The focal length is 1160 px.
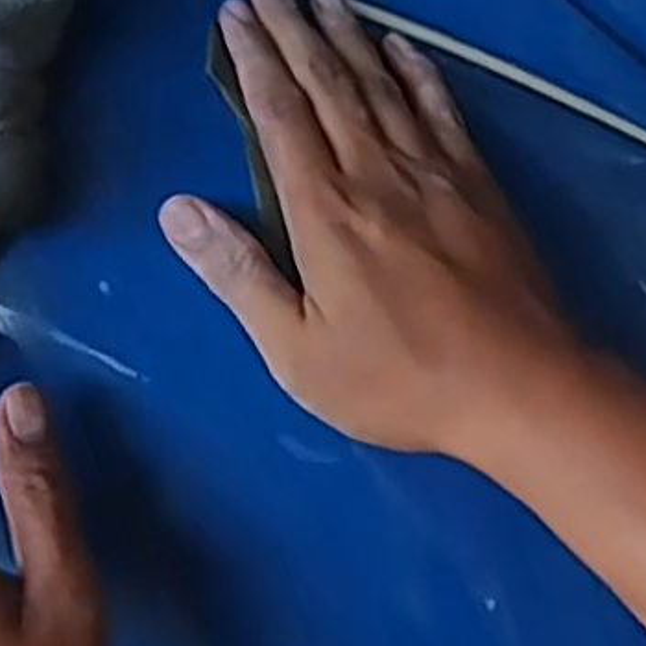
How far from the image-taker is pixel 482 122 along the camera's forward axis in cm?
50.9

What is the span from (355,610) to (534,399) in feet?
0.45

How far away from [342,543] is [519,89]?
0.715 ft

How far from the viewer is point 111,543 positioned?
1.562 feet

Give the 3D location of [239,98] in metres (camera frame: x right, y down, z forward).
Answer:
(-0.034, -0.091, 0.466)

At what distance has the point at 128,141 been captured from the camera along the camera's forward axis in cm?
45.4

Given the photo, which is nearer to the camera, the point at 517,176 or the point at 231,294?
the point at 231,294

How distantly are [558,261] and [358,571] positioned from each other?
0.15 metres

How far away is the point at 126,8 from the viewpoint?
1.533 feet

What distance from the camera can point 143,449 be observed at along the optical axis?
0.47m

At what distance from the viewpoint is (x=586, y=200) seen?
521 millimetres

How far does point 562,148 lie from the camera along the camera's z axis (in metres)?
0.53

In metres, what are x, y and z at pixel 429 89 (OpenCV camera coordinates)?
(0.044, -0.097, 0.485)

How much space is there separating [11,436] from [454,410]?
0.503ft

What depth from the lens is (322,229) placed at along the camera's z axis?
0.43 meters

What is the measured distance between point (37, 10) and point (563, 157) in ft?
0.78

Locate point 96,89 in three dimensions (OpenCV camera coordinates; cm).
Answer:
(-8.9, -9.2, 45.1)

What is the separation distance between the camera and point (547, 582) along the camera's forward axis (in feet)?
1.57

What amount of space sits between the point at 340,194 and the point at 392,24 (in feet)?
0.40

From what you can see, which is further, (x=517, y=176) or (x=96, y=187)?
(x=517, y=176)
